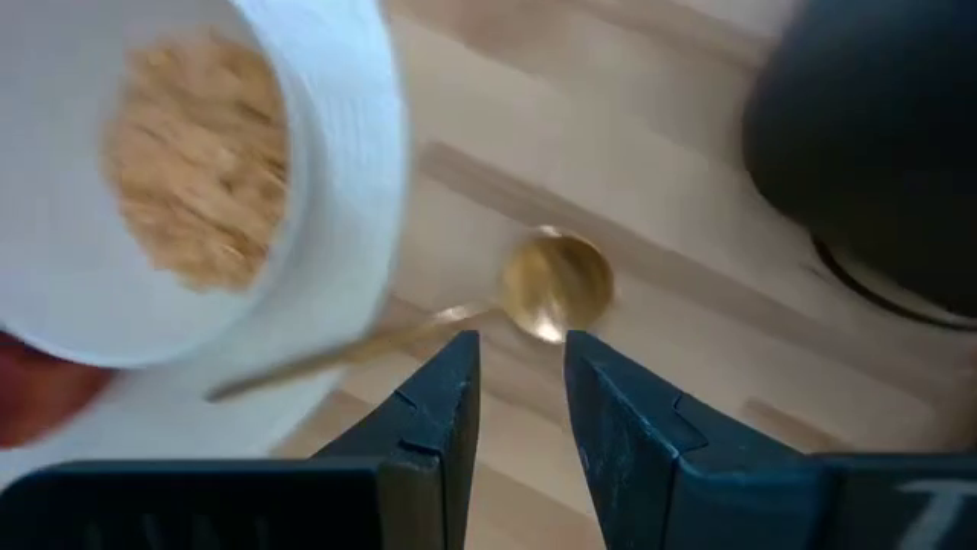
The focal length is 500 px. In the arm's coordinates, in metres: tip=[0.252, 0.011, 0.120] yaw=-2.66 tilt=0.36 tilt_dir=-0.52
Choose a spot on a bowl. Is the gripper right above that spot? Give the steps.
Bowl: at (103, 310)
Spot straight below the gripper: (565, 298)
Gap right in the picture ~ -0.179 m
Gap up in the picture ~ -0.002 m
Picture right, in the arm's axes = (cos(yaw), sin(yaw)) = (cos(-2.66), sin(-2.66)) = (-0.886, -0.463)
Picture up, in the arm's axes = (-sin(yaw), cos(yaw)) = (0.463, -0.886)
Move = gap right * picture right + gap up * picture up = -0.179 * (-0.886, -0.463) + (-0.002) * (0.463, -0.886) = (0.158, 0.085) m
New position = tip + move = (0.252, 0.011) + (0.158, 0.085) = (0.410, 0.096) m
Length of the move = sqrt(0.158**2 + 0.085**2) = 0.179 m
Lined up (within 0.02 m)? 0.179 >= 0.02, so no
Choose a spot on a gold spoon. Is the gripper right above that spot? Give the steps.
Gold spoon: at (554, 298)
Spot straight below the gripper: (565, 298)
Gap right in the picture ~ -0.005 m
Gap up in the picture ~ -0.001 m
Picture right, in the arm's axes = (cos(yaw), sin(yaw)) = (cos(-2.66), sin(-2.66)) = (-0.886, -0.463)
Picture up, in the arm's axes = (-sin(yaw), cos(yaw)) = (0.463, -0.886)
Move = gap right * picture right + gap up * picture up = -0.005 * (-0.886, -0.463) + (-0.001) * (0.463, -0.886) = (0.004, 0.003) m
New position = tip + move = (0.252, 0.011) + (0.004, 0.003) = (0.256, 0.014) m
Length of the move = sqrt(0.004**2 + 0.003**2) = 0.005 m
Lined up (within 0.02 m)? 0.005 < 0.02, so yes
